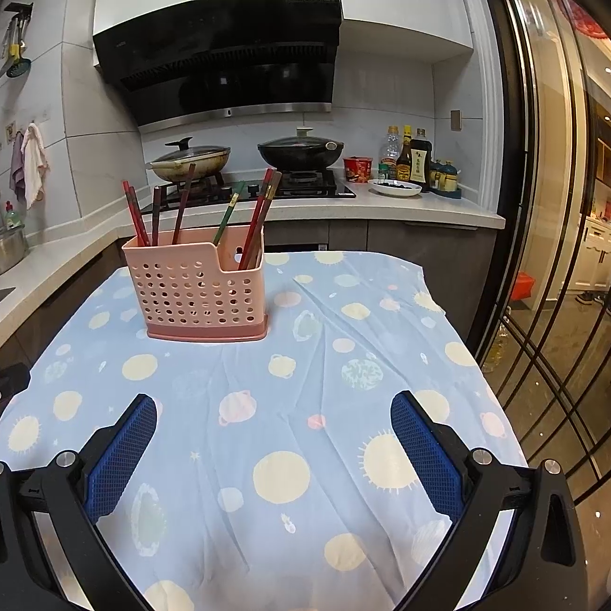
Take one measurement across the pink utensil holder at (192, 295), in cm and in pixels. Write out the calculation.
Physical span: about 15.9 cm
Opposite edges: (192, 229), (197, 341)
Span in pixels = sqrt((197 - 192)^2 + (341 - 229)^2) = 112 px
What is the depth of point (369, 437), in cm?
26.4
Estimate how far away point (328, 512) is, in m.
0.204
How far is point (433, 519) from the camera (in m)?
0.180
